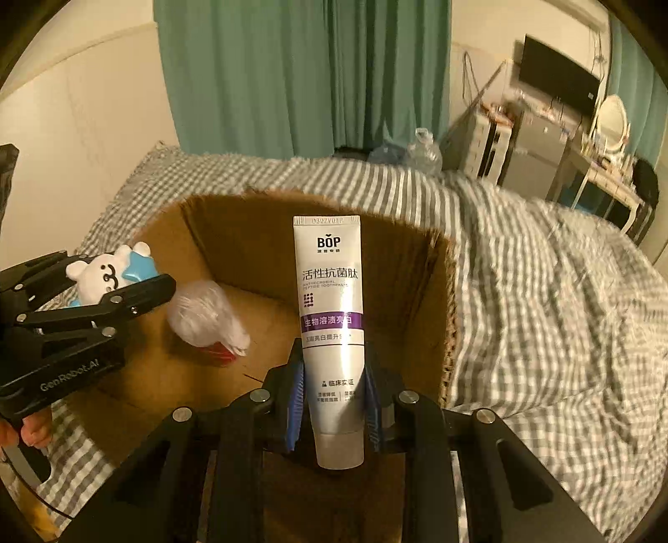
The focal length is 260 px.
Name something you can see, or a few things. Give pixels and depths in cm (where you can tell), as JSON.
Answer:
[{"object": "grey checked cover", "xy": [543, 293], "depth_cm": 28.8}, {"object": "figurine", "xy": [107, 270]}]

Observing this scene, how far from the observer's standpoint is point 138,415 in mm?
202

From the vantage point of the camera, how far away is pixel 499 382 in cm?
21.3

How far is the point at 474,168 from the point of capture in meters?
1.467

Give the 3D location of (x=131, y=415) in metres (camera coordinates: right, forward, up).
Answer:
(-0.234, 0.197, -0.156)

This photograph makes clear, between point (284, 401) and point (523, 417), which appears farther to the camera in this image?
point (523, 417)

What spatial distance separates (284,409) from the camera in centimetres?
7.3

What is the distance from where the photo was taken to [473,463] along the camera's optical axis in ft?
0.172

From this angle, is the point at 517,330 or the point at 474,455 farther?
the point at 517,330

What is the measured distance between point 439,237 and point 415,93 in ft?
6.679

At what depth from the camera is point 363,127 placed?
1.954m

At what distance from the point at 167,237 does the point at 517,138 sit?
1.916 metres

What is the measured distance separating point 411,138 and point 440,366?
2.090 metres

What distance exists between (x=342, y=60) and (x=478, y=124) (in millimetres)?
1211

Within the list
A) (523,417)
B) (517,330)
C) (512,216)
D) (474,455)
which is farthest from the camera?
(512,216)

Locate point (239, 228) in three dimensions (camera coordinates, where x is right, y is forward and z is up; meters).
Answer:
(-0.095, 0.241, 0.052)

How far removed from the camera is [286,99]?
1222mm

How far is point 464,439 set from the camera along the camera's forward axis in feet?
0.206
